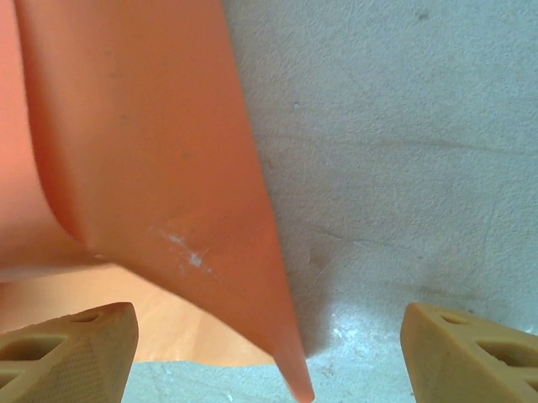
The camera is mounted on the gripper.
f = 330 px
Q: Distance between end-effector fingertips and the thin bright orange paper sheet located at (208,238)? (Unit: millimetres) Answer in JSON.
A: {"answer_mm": 33}
